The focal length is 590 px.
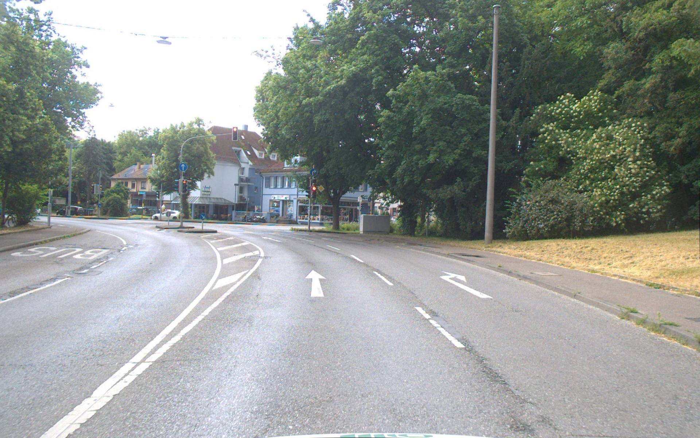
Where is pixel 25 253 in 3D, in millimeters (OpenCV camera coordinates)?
(-10279, 1112, 18338)

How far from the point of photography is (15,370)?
5.67 meters

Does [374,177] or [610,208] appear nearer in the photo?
[610,208]

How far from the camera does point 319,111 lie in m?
32.1

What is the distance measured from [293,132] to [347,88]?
461cm

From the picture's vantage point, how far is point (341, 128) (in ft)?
109

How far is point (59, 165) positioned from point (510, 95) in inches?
926

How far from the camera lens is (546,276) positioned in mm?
13756

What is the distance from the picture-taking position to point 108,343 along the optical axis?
6.83 m

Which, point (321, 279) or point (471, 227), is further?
point (471, 227)

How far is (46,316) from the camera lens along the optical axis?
27.8 feet

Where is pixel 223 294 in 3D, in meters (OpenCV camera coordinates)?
(-2.43, 1.38, 10.82)

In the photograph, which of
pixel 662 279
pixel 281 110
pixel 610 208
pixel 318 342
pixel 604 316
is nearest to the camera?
pixel 318 342

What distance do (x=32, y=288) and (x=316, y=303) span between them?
6.01m

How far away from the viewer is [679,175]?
2452cm

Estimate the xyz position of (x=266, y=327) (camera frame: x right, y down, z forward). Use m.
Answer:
(-1.19, 1.42, 7.82)

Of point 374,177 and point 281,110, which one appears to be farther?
point 281,110

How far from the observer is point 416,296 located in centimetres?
1114

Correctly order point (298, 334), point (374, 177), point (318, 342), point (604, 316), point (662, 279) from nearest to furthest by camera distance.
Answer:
point (318, 342) < point (298, 334) < point (604, 316) < point (662, 279) < point (374, 177)

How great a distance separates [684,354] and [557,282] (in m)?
6.04

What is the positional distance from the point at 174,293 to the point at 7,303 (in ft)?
8.78

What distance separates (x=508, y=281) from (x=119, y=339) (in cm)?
918

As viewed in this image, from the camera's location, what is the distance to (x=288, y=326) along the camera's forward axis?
26.0ft
